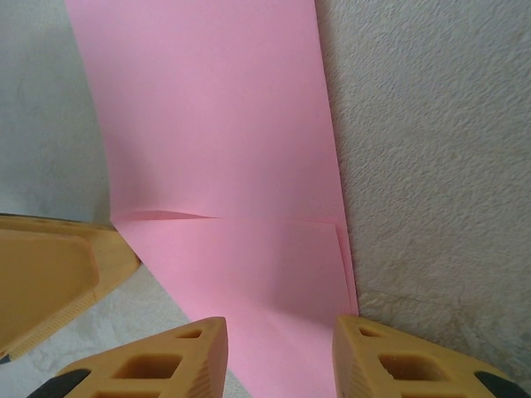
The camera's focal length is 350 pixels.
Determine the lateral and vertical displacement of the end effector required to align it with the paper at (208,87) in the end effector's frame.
left 2 centimeters, up 6 centimeters
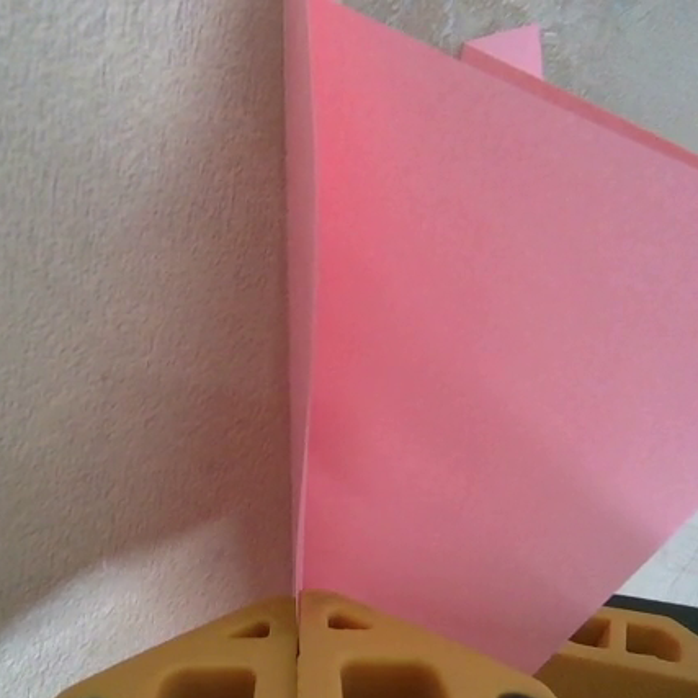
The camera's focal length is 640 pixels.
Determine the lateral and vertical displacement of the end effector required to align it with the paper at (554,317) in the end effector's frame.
right 5 centimeters, up 3 centimeters
